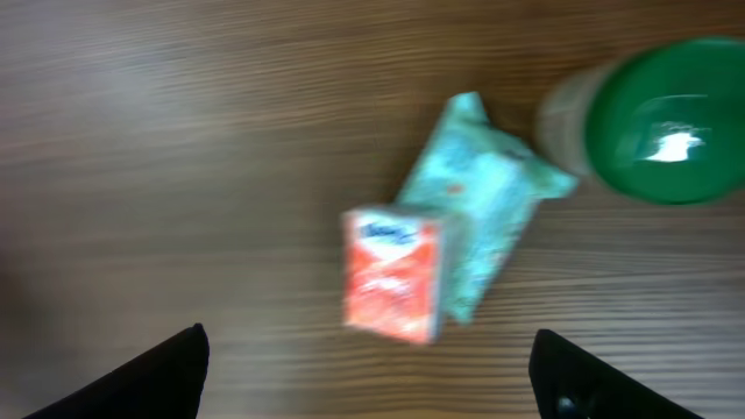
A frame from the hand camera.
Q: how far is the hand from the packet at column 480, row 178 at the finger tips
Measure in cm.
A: 14.0 cm
